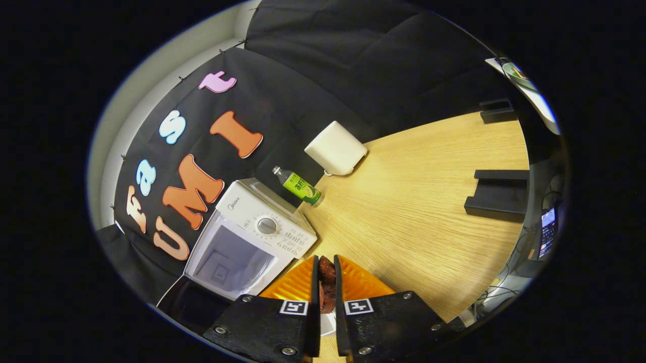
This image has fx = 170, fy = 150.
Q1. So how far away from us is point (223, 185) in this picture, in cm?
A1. It's roughly 70.9 centimeters from the lens.

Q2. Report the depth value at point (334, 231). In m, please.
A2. Roughly 0.354 meters from the viewpoint.

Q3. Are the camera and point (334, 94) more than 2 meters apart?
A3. Nope.

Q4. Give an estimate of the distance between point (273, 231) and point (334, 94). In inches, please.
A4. It comes to 34.8 inches.

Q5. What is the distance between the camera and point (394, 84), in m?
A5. That's 0.566 meters.

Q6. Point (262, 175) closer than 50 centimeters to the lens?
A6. Nope.

